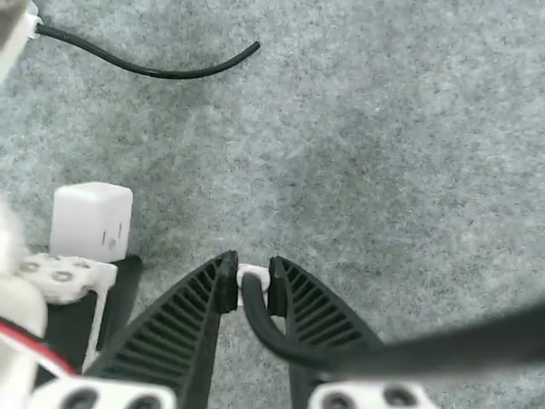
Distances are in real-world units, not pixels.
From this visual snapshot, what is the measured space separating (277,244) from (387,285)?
6.2cm

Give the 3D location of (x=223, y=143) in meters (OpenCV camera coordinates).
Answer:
(-0.031, -0.034, 0.211)

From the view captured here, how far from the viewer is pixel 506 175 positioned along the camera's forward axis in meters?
0.212

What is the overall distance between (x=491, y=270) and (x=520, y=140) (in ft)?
0.245

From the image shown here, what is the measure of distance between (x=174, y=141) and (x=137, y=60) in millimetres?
51

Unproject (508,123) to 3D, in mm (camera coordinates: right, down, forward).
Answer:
(127, -46, 215)

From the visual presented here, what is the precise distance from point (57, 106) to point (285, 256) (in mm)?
150

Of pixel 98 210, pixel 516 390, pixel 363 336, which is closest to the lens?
pixel 363 336

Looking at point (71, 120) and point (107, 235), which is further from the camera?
point (71, 120)

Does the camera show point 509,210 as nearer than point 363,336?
No

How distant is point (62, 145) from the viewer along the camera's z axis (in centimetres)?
21.0

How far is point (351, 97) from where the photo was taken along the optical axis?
0.216 meters

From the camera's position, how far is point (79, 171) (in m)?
0.208

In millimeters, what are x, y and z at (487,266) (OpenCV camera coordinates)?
(111, 33, 206)

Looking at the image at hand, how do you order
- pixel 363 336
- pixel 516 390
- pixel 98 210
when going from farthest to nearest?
pixel 516 390 → pixel 98 210 → pixel 363 336

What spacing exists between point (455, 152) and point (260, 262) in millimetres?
123

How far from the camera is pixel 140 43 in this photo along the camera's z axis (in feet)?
0.713

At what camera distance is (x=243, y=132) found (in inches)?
8.35

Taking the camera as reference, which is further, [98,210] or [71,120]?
[71,120]

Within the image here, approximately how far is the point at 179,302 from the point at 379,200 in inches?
5.35

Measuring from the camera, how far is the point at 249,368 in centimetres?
19.8

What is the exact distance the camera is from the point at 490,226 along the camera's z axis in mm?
209

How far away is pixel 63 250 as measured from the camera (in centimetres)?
17.1
